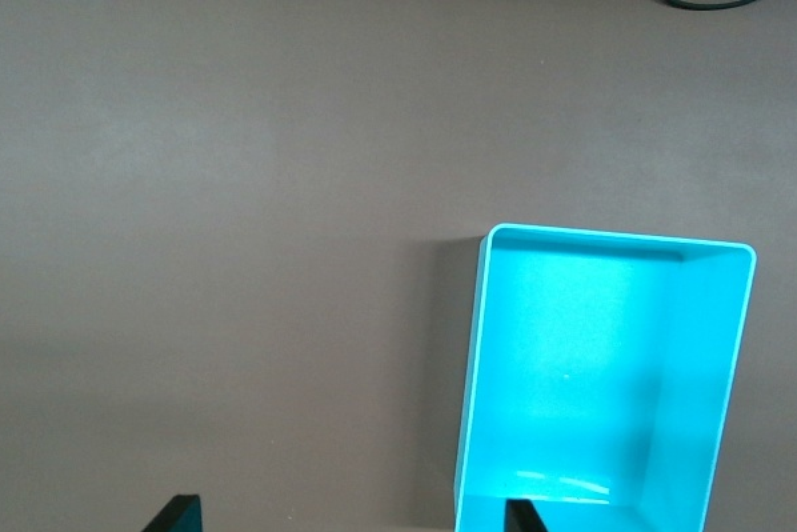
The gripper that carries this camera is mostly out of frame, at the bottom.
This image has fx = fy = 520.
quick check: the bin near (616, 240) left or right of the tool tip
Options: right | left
right
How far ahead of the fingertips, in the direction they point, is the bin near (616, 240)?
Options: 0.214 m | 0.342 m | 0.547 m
0.342 m
